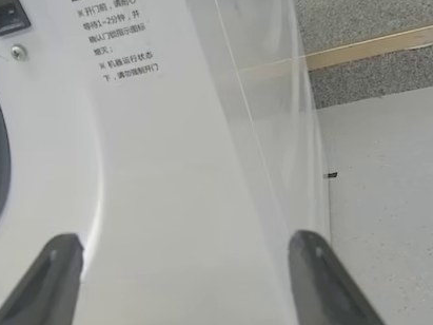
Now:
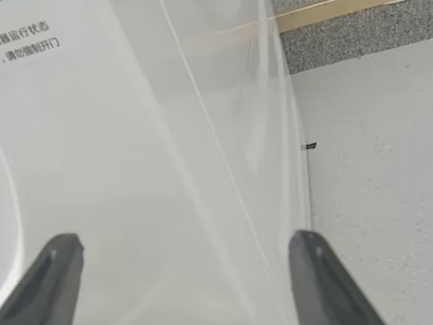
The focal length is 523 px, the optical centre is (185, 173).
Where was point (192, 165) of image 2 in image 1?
[244, 166]
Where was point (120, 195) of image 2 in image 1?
[186, 188]
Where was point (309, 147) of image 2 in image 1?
[330, 176]
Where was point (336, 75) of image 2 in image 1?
[358, 111]
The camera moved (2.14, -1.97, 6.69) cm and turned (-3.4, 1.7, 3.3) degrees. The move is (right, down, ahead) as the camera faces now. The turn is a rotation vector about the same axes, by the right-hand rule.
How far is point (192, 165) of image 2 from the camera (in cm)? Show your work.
In image 1: (244, 166)
Lens distortion: small
With the camera's turn undone = (244, 166) rotated by (3.4, -1.7, -3.3) degrees = (227, 132)
Disparity in x = 227 - 192 = 35 px
Pixels from centre = 227 - 185 = 42 px
Depth = (focal length * move right - pixels from centre * move ahead) / disparity = (523 * 2.14 - 42 * 6.69) / 35 = (1119.22 - 280.98) / 35 = 838.24 / 35 = 23.9 cm
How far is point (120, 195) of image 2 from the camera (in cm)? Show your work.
In image 1: (186, 188)
Lens distortion: small
With the camera's turn undone = (186, 188) rotated by (3.4, -1.7, -3.3) degrees = (170, 157)
Disparity in x = 170 - 120 = 50 px
Pixels from centre = 170 - 185 = -15 px
Depth = (focal length * move right - pixels from centre * move ahead) / disparity = (523 * 2.14 - (-15) * 6.69) / 50 = (1119.22 - (-100.35)) / 50 = 1219.57 / 50 = 24.4 cm
